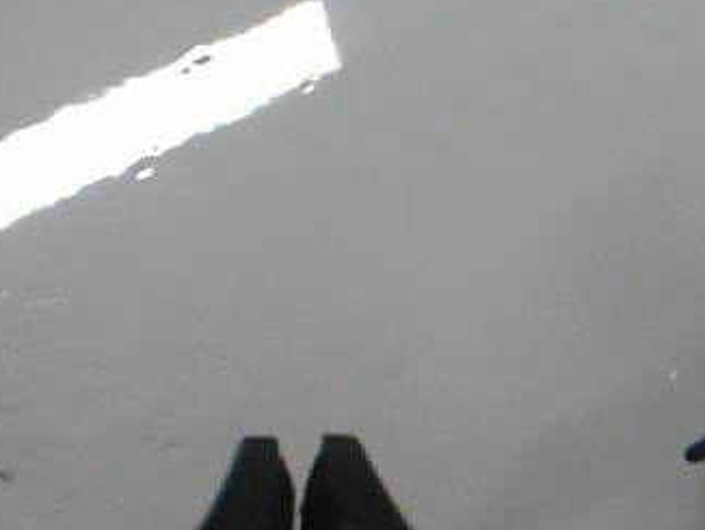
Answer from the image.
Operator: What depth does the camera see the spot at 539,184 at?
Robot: 413 millimeters
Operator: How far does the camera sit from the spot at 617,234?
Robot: 414 millimeters
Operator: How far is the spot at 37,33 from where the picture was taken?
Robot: 377 millimeters
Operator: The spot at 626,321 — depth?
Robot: 400 millimeters
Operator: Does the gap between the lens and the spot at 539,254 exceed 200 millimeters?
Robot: yes
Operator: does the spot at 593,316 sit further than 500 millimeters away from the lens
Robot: no
